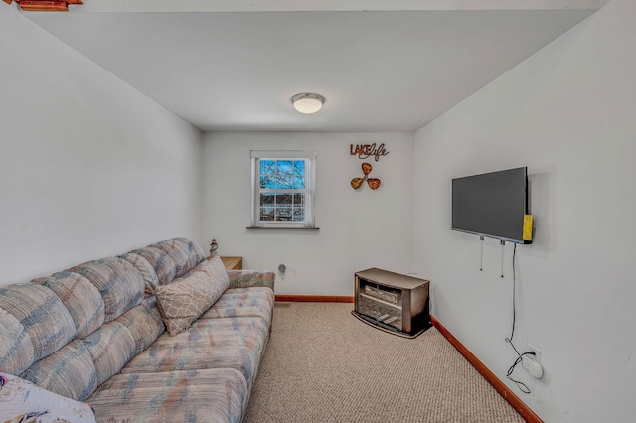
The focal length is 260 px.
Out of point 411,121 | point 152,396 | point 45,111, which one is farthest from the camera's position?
point 411,121

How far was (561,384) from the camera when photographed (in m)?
1.43

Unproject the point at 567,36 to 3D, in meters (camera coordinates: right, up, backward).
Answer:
(1.32, 0.93, -1.39)

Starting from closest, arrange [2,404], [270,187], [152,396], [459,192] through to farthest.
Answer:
[2,404] < [152,396] < [459,192] < [270,187]

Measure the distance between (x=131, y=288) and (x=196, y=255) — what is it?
0.86 metres

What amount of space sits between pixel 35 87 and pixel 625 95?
9.32 feet

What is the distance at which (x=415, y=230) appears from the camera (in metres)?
3.42

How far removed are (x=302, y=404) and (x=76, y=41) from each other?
2589 millimetres

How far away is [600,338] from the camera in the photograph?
1.24 meters

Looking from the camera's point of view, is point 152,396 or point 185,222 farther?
point 185,222

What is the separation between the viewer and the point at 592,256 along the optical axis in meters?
1.28

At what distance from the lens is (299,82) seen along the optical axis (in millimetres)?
1973

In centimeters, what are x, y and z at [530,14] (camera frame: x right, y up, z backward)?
(101, 94, -125)

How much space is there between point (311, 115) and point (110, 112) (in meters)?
1.68

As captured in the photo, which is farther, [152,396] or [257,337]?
[257,337]

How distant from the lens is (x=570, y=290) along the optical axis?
1.39m

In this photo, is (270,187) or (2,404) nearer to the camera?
(2,404)

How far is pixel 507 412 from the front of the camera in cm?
170

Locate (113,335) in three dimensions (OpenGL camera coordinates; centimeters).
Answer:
(-110, -67, -142)

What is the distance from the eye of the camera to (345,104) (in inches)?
95.6

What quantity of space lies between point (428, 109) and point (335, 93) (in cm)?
104

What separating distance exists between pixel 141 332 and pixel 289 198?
7.61ft

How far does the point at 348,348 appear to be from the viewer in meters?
2.43
